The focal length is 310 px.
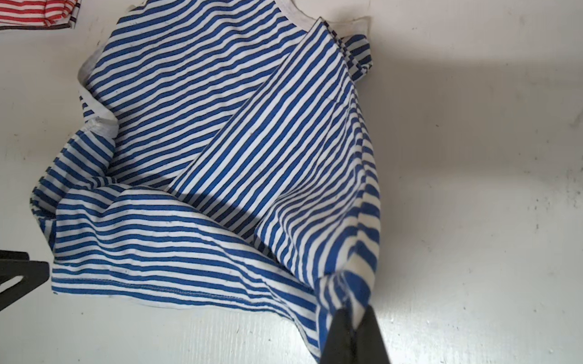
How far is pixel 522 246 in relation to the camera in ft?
0.578

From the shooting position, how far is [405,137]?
8.53 inches

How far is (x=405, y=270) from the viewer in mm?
215

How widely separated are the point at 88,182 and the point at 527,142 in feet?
1.304

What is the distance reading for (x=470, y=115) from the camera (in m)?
0.193

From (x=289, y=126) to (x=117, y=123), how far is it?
0.695 feet

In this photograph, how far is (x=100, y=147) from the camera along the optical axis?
36.0 cm

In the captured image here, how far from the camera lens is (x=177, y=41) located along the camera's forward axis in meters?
0.337

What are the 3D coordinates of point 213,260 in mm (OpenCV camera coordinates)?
(-62, 61, 287)

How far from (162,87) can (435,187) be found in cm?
29.2

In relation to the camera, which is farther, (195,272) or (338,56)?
(195,272)

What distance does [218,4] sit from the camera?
0.306 metres

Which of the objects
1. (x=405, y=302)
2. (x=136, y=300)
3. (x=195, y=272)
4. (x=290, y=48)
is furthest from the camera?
(x=136, y=300)

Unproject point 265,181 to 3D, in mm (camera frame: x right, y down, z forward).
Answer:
(-20, -2, 273)

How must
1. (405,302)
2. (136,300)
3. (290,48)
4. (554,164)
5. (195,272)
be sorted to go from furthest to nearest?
(136,300) > (195,272) > (290,48) > (405,302) > (554,164)

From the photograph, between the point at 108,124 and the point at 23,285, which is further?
the point at 108,124

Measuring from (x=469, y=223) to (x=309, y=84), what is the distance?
0.511 ft

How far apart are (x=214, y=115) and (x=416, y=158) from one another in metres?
0.194

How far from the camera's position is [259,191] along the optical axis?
276 millimetres

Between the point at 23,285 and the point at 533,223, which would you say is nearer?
the point at 533,223

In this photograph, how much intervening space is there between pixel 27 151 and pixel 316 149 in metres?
0.433

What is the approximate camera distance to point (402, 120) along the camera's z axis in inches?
8.58

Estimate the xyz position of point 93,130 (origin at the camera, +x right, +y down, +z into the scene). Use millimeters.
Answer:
(-196, -53, 356)
